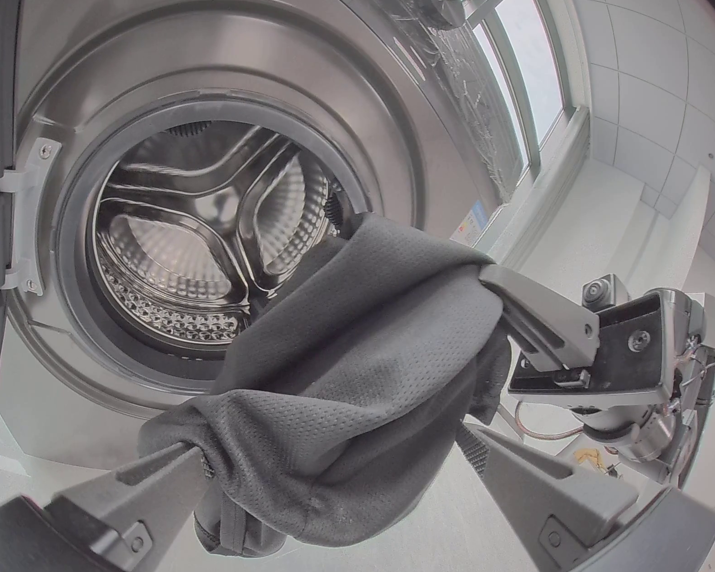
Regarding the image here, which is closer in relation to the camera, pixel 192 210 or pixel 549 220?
pixel 192 210

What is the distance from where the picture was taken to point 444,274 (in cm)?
10.6

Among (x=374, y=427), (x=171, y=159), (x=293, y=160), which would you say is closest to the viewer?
(x=374, y=427)

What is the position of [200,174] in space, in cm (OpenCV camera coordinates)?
(-27.2, -20.4, 34.7)

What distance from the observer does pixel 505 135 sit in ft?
0.873

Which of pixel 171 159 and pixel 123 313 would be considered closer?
pixel 123 313

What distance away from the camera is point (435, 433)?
85 mm

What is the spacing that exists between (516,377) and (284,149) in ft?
1.638

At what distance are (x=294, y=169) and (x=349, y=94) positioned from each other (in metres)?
0.328

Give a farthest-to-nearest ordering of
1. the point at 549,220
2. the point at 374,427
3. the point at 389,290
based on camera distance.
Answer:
the point at 549,220 → the point at 389,290 → the point at 374,427

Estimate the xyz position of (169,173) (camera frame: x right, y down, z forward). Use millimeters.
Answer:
(-321, -206, 321)

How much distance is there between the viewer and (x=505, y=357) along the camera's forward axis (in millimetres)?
106

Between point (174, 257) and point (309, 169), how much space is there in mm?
338

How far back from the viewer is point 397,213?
0.864ft

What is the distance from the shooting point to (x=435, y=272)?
0.104 metres

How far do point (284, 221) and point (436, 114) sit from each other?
1.278 ft

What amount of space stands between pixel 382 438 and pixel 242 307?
1.780 ft

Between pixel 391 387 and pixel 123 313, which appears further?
pixel 123 313

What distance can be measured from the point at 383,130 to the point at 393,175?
0.153 feet

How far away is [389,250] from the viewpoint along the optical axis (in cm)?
9.2

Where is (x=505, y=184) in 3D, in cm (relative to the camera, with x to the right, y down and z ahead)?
(21.9, -15.2, 30.8)

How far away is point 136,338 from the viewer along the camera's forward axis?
0.693 feet

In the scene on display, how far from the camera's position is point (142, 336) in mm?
220
